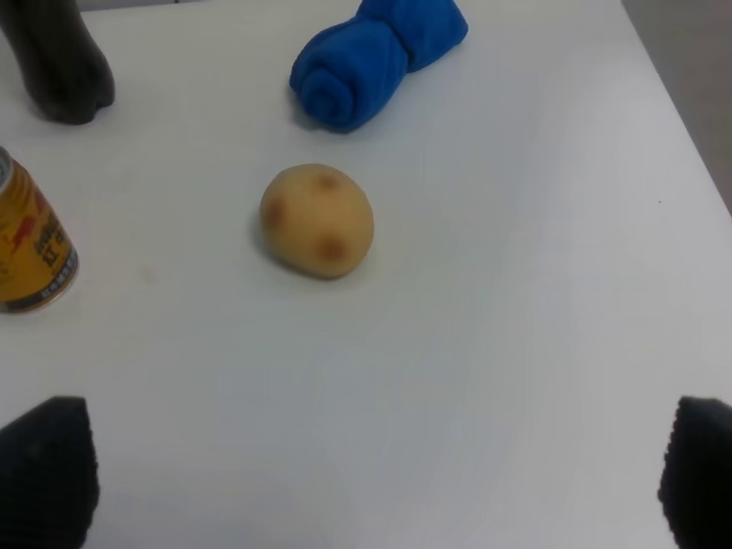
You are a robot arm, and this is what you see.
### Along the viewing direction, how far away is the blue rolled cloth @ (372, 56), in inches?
It's roughly 19.4 in from the lens.

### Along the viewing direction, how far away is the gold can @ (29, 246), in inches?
It's roughly 15.5 in from the lens.

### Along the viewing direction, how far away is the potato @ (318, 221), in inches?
It's roughly 16.0 in from the lens.

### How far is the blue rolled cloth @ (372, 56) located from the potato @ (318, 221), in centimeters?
~15.4 cm

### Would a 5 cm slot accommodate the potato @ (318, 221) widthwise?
No.

